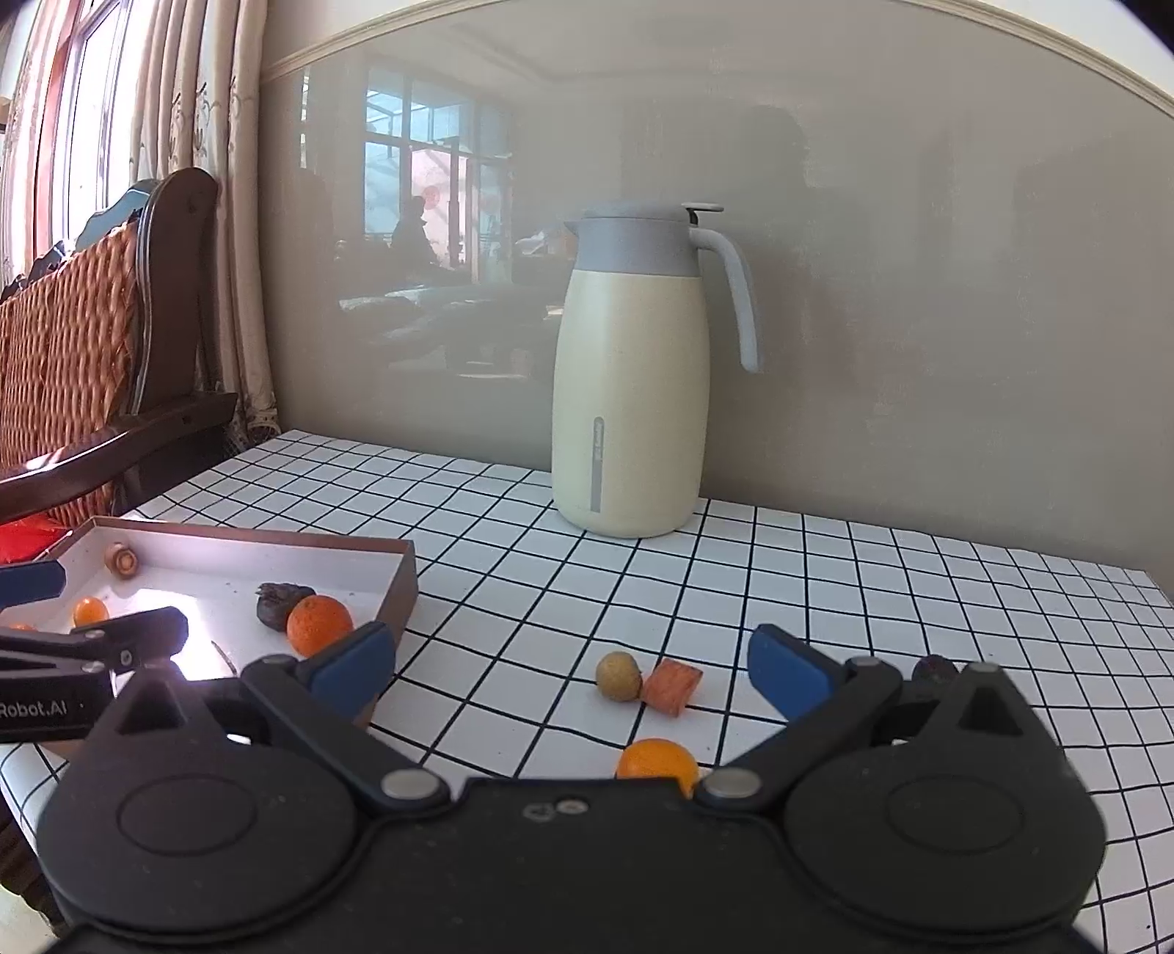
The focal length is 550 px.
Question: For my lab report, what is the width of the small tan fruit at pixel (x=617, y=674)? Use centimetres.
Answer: Approximately 2.5 centimetres

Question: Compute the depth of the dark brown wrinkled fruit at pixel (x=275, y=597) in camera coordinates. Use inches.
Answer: Approximately 12.5 inches

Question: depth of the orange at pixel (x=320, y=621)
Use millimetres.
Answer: Approximately 293 millimetres

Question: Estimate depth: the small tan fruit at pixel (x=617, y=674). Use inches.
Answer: Approximately 11.2 inches

